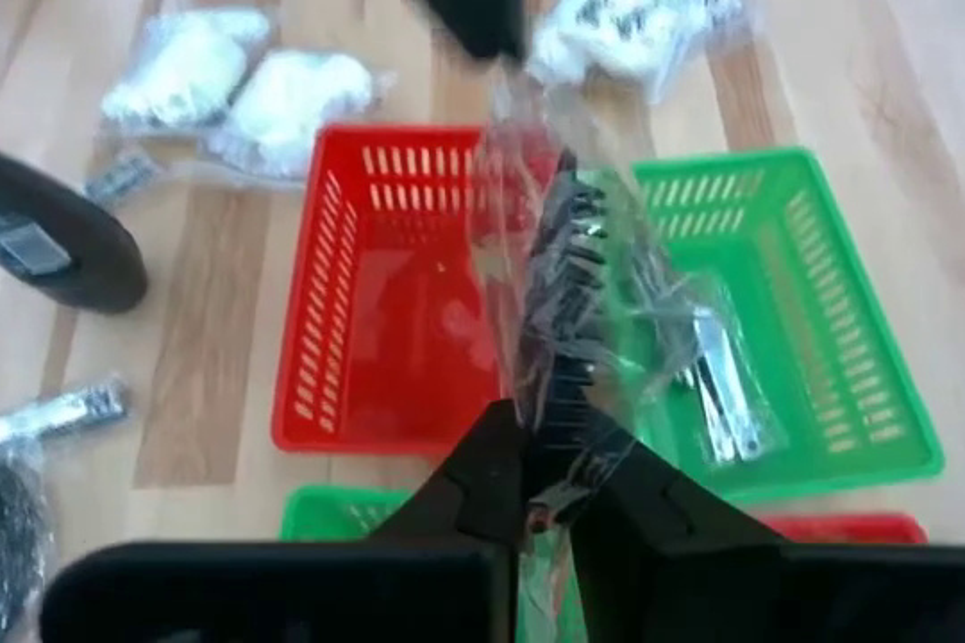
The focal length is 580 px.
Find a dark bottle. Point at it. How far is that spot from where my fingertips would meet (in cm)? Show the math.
Where the fingertips would meet: at (543, 424), depth ≈ 10.9 cm
Dark bottle: at (40, 229), depth ≈ 22.6 cm
Forward = object depth − fingertip depth = 22.6 − 10.9 = 11.7 cm
Right of the fingertips ≈ -18.8 cm
Down from the fingertips ≈ -5.7 cm
Distance = √(forward² + right² + down²) = √(11.7² + (-18.8)² + (-5.7)²) = 22.9 cm
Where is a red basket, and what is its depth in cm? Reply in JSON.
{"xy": [388, 372], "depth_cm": 28.3}
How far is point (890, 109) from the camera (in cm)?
35.2
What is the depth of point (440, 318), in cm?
29.4
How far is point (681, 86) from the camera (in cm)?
35.7
